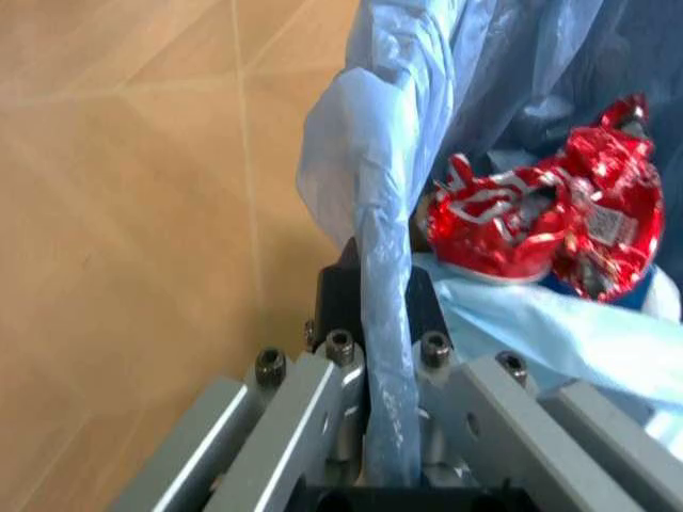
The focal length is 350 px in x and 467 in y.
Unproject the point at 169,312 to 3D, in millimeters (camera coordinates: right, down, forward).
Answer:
(-231, 56, 467)

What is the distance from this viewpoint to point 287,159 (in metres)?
0.576

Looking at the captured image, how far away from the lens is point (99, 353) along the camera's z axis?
17.35 inches

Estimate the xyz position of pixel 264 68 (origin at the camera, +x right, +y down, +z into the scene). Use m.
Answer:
(-0.142, -0.268, 0.651)

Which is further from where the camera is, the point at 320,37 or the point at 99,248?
the point at 320,37

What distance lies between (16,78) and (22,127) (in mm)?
95

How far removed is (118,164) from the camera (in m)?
0.549

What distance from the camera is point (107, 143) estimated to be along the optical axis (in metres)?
0.562

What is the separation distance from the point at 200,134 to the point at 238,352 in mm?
299

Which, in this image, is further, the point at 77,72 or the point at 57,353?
the point at 77,72

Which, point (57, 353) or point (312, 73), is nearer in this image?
point (57, 353)

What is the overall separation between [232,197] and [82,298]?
226 millimetres

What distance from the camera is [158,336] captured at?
0.453 metres

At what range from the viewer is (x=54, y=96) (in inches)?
23.25

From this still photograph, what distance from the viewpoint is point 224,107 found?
1.999 feet

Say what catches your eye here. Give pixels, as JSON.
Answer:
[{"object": "crushed red-white packaging", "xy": [544, 224]}, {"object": "blue bag", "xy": [384, 213]}]

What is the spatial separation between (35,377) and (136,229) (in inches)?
7.15

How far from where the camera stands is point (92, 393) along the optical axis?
422 millimetres
